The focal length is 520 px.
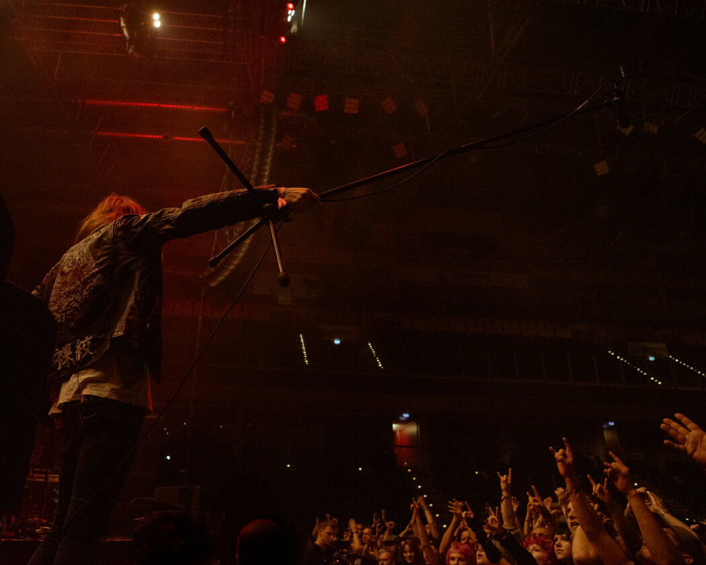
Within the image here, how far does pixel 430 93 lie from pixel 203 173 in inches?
178

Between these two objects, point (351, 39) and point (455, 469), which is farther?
point (455, 469)

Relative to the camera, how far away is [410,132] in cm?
748

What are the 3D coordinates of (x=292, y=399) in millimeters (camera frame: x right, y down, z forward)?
(-1362, 2656, 11797)

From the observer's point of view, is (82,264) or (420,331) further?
(420,331)

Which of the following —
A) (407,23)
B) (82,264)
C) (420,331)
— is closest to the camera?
(82,264)

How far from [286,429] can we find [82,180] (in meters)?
6.65

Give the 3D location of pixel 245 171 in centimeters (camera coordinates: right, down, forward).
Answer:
(-138, -142, 667)

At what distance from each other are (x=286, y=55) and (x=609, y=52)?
4.05 metres

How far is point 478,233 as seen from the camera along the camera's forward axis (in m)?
12.9

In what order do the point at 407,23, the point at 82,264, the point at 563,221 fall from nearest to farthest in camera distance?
the point at 82,264 → the point at 407,23 → the point at 563,221

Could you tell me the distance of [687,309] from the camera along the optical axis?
1309 cm

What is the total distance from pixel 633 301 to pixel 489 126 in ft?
24.3

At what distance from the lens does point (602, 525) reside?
274 cm

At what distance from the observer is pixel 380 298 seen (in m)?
12.5

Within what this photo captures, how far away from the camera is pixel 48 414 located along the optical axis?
1.28m

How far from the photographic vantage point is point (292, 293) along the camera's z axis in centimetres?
1234

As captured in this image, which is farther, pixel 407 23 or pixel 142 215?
pixel 407 23

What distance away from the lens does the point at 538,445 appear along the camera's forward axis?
42.0 ft

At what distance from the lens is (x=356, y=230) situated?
38.0ft

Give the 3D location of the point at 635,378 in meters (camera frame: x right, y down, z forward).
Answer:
(7.07, 2.40, 13.07)

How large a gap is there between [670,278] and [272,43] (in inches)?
458

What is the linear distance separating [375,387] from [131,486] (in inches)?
215
